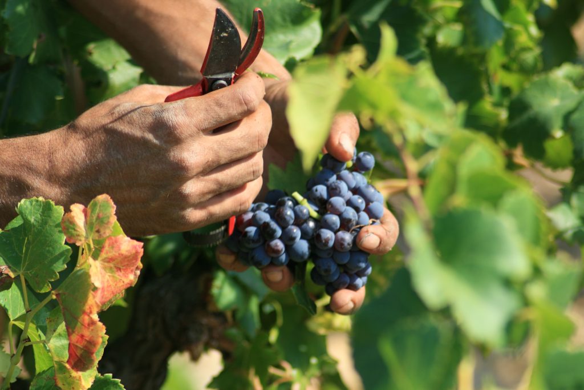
**Question:** What's the z-distance of the pruning shears from the camera?
**Answer:** ~0.890 m

**Question:** How far does the camera sit from the red autumn leaf at column 80, row 319?
**Answer:** ~0.725 m

**Question:** Camera distance of the bunch of grapes?
**Answer:** ~0.890 m

**Question:** What's the range from the camera to pixel column 23, row 114?
**Answer:** ~1.102 m

**Question:** From where the camera stands, is pixel column 322, row 183 or pixel column 498, row 276 closer?
**Answer:** Pixel column 498, row 276

**Question:** From where this photo was taken, how far away is pixel column 273, row 12?
**Answer:** ~1.149 m

